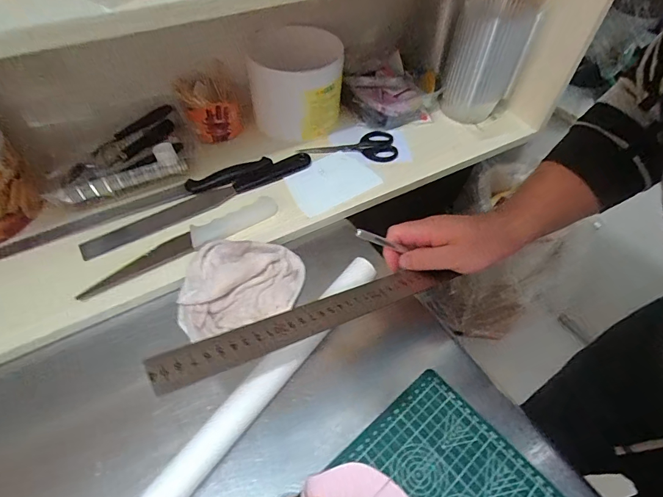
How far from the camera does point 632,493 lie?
58.1cm

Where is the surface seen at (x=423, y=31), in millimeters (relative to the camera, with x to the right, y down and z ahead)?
(157, -368, 665)

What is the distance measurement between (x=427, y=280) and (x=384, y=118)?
1.166 feet

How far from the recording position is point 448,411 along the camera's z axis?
0.388 metres

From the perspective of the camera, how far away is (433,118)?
2.195 ft

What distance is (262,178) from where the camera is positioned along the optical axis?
562 mm

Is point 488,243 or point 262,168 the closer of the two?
point 488,243

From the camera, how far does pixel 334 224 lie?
1.793ft

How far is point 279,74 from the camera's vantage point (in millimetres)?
533

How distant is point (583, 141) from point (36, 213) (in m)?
0.643

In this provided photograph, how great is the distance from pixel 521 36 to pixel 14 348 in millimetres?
767

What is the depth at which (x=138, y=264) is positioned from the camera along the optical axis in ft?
1.532

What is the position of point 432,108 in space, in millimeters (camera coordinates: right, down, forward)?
(171, -237, 667)

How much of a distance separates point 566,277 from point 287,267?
33.64 inches

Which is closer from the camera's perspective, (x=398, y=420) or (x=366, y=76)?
(x=398, y=420)

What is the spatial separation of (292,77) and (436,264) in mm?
328

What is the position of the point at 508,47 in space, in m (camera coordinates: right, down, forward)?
(0.272, -0.309, 0.604)

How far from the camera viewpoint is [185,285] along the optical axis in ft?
1.449

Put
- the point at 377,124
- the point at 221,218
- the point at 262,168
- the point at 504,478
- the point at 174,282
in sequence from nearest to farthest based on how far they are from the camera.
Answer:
the point at 504,478 < the point at 174,282 < the point at 221,218 < the point at 262,168 < the point at 377,124

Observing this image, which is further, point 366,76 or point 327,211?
point 366,76

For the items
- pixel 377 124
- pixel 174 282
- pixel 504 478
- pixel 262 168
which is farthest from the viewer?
pixel 377 124

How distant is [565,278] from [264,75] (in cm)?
90.5

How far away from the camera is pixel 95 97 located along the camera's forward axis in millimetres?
510
